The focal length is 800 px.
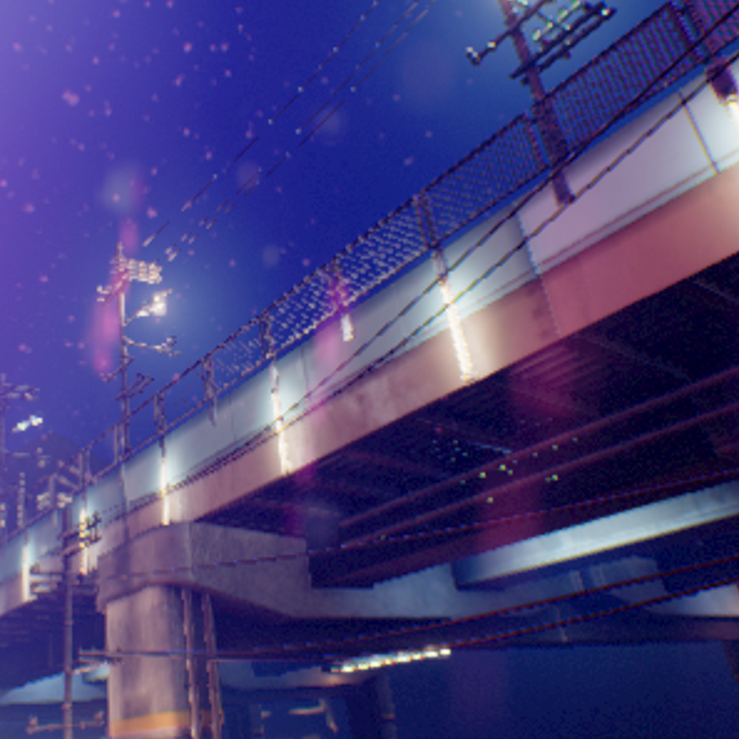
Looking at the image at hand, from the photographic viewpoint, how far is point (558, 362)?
563 inches

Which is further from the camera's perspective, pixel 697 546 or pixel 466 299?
pixel 697 546

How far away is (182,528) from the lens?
19038 millimetres

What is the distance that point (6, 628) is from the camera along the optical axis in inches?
1229

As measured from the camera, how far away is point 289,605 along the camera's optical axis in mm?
20377

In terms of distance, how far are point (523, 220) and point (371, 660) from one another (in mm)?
41339

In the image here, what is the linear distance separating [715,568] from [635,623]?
3.71 metres

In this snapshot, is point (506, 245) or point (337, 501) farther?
point (337, 501)

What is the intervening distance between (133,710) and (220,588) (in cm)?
356

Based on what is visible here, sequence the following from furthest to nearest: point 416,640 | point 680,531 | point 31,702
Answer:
1. point 31,702
2. point 416,640
3. point 680,531

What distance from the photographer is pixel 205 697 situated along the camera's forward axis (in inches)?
721

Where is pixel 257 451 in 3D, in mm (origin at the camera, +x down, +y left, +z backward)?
(1824, 2650, -17919)

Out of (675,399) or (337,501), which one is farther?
(337,501)

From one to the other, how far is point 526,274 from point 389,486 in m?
7.57

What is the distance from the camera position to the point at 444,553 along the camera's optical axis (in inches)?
776

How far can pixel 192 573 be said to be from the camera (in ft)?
61.5

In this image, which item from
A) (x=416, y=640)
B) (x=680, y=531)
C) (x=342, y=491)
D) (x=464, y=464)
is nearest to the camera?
(x=464, y=464)

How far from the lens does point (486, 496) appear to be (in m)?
17.3

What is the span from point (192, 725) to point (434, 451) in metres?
8.11

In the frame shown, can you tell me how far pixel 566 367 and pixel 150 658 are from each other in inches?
455

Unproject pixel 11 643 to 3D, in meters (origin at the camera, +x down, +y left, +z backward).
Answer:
(12.51, 16.43, -34.35)

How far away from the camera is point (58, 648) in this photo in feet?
104

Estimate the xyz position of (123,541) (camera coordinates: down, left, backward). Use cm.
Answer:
(487, 709, -2190)
